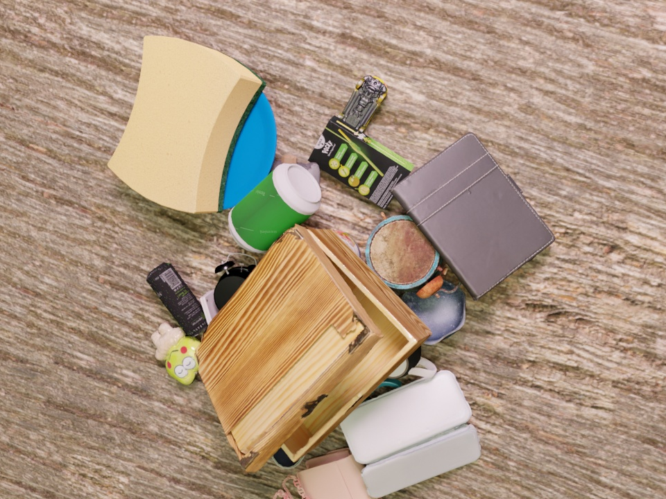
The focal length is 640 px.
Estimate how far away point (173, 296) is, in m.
1.09
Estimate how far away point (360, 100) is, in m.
0.98
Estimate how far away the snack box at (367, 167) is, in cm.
100.0
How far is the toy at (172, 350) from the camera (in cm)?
114.6
